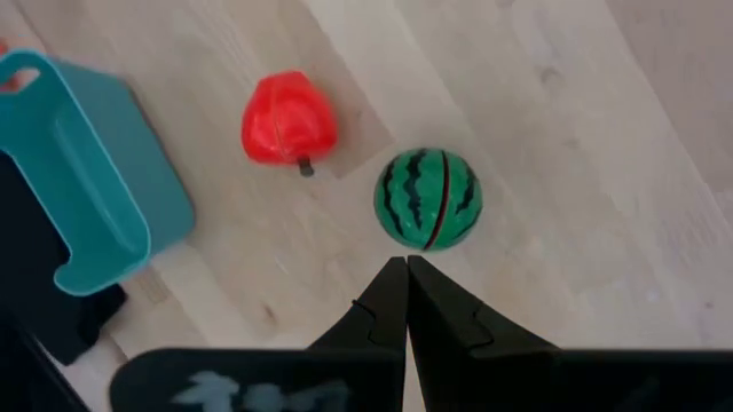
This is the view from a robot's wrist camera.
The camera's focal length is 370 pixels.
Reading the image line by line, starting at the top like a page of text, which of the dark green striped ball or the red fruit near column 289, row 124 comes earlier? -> The red fruit
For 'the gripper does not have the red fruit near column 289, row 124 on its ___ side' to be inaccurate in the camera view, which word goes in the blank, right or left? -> Left
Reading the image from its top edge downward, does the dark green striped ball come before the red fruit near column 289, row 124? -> No
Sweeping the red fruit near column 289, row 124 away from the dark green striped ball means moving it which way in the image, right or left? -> Left
